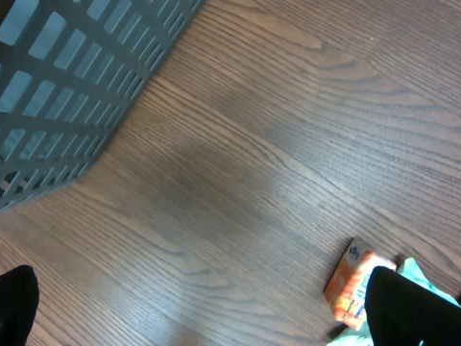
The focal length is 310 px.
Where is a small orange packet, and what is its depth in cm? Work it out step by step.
Pixel: (346, 288)
Opposite edges: (335, 319), (374, 253)
Apparent size = √((374 − 335)² + (319 − 253)²) = 77 px
Actual size ≈ 7.4 cm
Distance from the camera = focal length × actual size ÷ apparent size = 310 × 7.4 ÷ 77 = 29.8 cm
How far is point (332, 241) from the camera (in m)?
0.344
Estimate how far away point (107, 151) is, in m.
0.386
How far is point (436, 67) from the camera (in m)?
0.320
